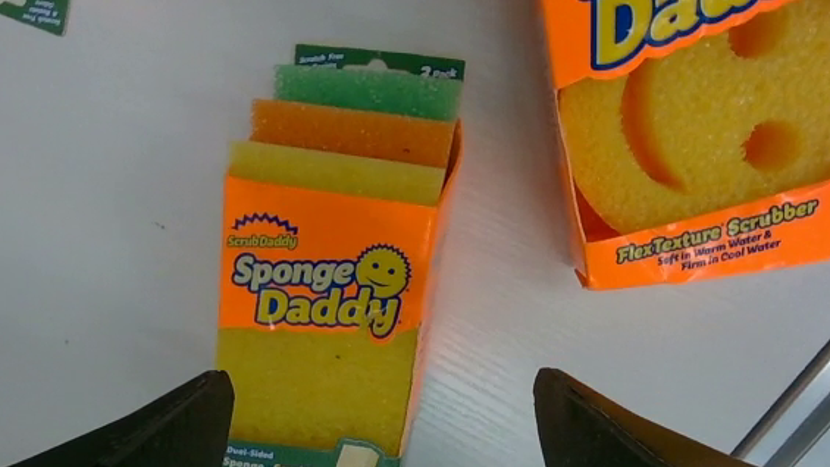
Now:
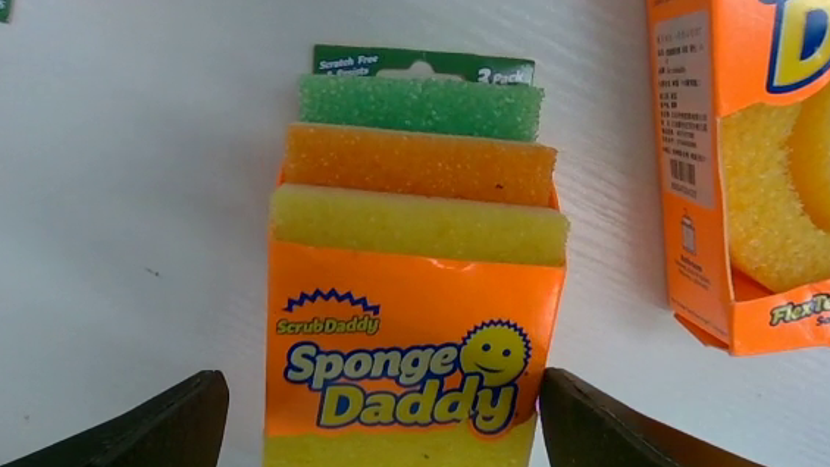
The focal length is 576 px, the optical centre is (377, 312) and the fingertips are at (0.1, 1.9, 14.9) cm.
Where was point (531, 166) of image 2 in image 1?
[432, 136]
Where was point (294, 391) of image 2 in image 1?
[238, 292]
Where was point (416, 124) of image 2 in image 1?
[361, 105]
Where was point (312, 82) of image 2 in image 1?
[284, 70]
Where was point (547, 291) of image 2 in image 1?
[422, 224]
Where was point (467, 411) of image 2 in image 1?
[362, 317]
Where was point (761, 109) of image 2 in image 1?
[592, 83]
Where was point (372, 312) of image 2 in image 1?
[292, 232]
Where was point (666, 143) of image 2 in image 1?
[549, 120]
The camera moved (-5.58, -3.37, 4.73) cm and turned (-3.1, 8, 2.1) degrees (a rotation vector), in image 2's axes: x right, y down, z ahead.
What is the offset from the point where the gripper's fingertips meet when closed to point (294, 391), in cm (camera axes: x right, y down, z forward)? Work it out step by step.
Match in image 1: (238, 292)
Lens distortion: small
Corrected for the turn = (238, 292) rotated by (3.1, -8, -2.1) degrees = (147, 266)
Shift in x = 147 - 294 = -147 px
Pixels from centre = 147 - 377 = -230 px
Depth = (focal length · move right - pixels from centre · move ahead) / shift = (576 · (-5.58) - (-230) · 4.73) / (-147) = (-3214.08 - (-1087.9)) / (-147) = -2126.18 / (-147) = 14.5 cm
Right of the camera = (x - centre x) · depth / focal length = (294 - 377) · 14.5 / 576 = -2.1 cm
Down from the camera = (y - centre y) · depth / focal length = (391 - 312) · 14.5 / 576 = 2.0 cm
Offset = (right, down, depth) - fingertips = (-2.1, 2.0, 14.5) - (0.1, 1.9, 14.9) = (-2.2, 0.1, -0.4) cm
Between the fingers? maybe
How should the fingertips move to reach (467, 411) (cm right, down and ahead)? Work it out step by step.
Match in image 1: (362, 317)
Lens distortion: small
Corrected for the turn = (362, 317) rotated by (3.1, -8, -2.1) degrees = (280, 288)
Shift in x = 280 - 467 = -187 px
Pixels from centre = 280 - 377 = -97 px
Depth = (focal length · move right - pixels from centre · move ahead) / shift = (576 · (-5.58) - (-97) · 4.73) / (-187) = (-3214.08 - (-458.81)) / (-187) = -2755.27 / (-187) = 14.7 cm
Right of the camera = (x - centre x) · depth / focal length = (467 - 377) · 14.7 / 576 = 2.3 cm
Down from the camera = (y - centre y) · depth / focal length = (411 - 312) · 14.7 / 576 = 2.5 cm
Offset = (right, down, depth) - fingertips = (2.3, 2.5, 14.7) - (0.1, 1.9, 14.9) = (2.2, 0.6, -0.2) cm
Between the fingers? maybe
